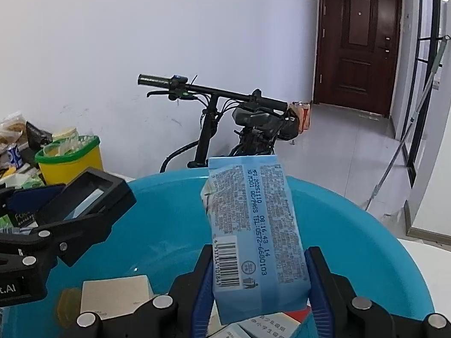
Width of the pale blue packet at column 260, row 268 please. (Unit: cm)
Close to 3.7cm.
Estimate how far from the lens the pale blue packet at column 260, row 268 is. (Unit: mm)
I'd say 101mm.
